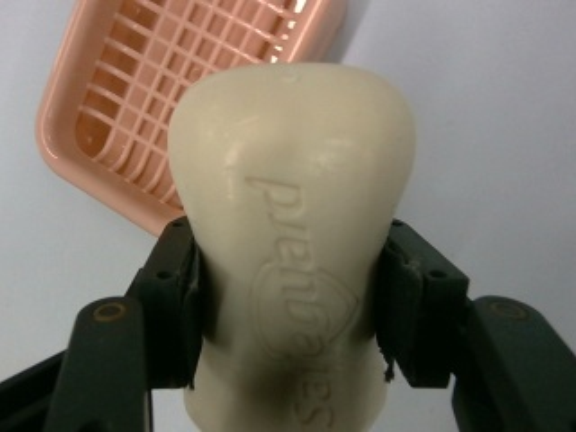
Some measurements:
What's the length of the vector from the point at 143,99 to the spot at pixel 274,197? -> ~11.1 cm.
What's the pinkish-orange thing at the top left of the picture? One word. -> basket
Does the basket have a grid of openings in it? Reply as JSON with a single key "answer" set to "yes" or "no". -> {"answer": "yes"}
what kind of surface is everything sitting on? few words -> a plain, pale grey surface
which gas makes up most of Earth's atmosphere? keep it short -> nitrogen, about 78%
